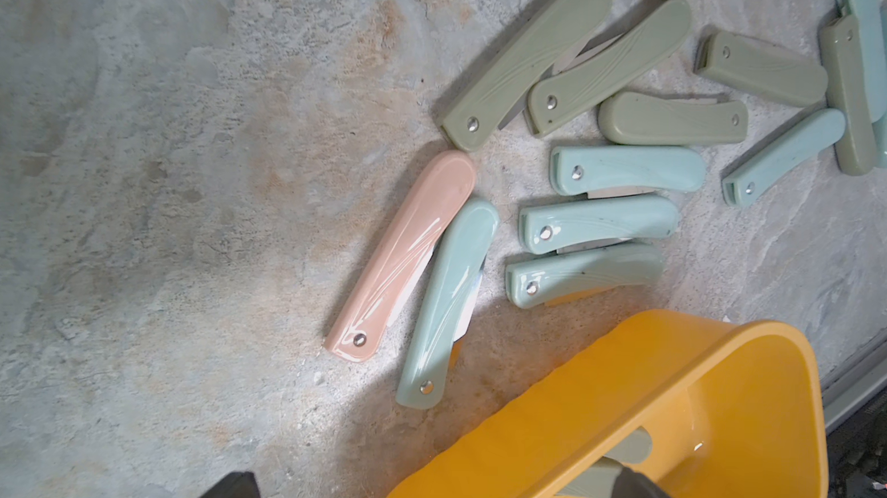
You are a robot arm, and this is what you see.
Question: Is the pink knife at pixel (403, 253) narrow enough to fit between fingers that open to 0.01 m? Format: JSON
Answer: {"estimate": false}

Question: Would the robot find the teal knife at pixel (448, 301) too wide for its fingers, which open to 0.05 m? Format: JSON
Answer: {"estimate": false}

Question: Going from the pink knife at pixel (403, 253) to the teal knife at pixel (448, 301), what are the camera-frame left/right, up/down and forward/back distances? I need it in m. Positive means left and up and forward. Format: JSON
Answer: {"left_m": -0.019, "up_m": -0.020, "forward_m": 0.014}

